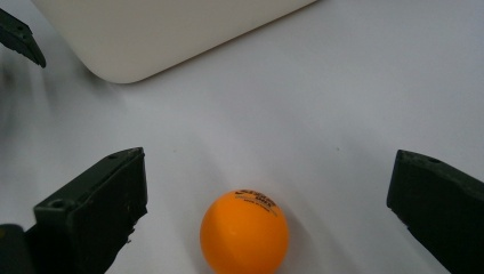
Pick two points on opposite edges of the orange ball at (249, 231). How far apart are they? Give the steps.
Physical size ≈ 3.8 cm
Edge pixels: (200, 231), (288, 231)
Size in pixels = 288 − 200 = 88 px
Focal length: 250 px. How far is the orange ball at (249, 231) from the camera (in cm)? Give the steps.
Depth = focal length × physical size / size in pixels = 250 × 3.8 / 88 = 10.8 cm
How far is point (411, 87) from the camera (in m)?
0.178
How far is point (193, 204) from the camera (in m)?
0.145
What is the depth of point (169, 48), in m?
0.186
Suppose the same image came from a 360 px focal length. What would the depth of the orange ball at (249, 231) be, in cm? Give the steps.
Depth = focal length × physical size / size in pixels = 360 × 3.8 / 88 = 15.5 cm
